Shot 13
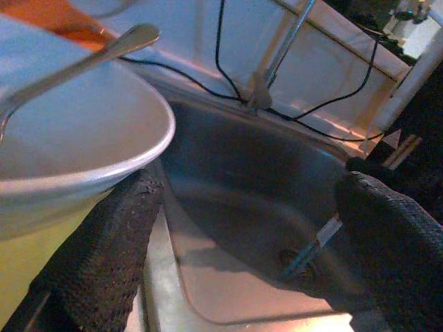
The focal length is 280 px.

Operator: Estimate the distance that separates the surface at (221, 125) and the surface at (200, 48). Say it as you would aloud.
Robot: fourteen centimetres
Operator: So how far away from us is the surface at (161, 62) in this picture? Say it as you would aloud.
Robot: forty-seven centimetres
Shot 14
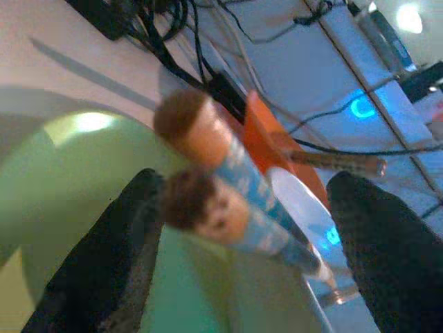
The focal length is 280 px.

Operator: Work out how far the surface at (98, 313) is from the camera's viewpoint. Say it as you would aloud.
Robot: five centimetres
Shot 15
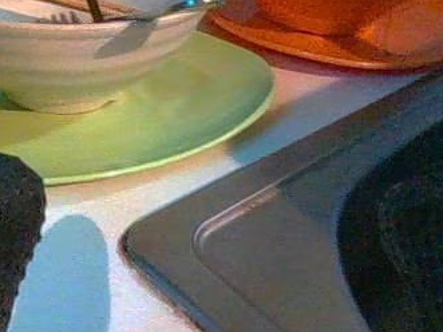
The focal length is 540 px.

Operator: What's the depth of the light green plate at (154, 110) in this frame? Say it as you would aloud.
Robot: twenty-eight centimetres
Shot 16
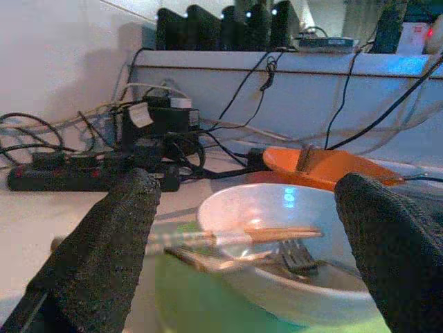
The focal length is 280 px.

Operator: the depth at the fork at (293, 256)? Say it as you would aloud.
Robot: twenty-one centimetres
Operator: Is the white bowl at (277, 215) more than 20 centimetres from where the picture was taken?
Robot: yes
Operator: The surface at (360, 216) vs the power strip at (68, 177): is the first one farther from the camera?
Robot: no
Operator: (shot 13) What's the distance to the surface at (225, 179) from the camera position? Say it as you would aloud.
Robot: fifty-four centimetres
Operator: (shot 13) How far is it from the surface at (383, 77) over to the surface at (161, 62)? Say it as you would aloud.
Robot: fifty-one centimetres
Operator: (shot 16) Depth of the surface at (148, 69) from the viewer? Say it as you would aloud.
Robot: sixty-eight centimetres
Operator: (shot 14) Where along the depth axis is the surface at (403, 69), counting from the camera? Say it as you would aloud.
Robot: forty-one centimetres
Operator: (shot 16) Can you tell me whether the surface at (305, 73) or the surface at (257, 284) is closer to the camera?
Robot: the surface at (257, 284)
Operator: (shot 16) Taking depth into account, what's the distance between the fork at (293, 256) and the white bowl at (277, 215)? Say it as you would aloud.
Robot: five centimetres
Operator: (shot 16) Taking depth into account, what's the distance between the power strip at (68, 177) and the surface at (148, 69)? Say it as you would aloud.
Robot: thirty-nine centimetres
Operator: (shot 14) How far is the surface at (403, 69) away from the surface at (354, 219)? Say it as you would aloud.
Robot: forty-three centimetres
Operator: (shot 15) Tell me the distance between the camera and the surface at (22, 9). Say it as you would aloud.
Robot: twenty-eight centimetres
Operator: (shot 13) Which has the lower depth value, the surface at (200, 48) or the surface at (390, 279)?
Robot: the surface at (390, 279)
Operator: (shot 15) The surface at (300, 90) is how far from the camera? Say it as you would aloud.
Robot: thirty-three centimetres
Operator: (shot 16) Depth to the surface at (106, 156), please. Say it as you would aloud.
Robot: forty-three centimetres
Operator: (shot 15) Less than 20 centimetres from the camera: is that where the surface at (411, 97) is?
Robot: no
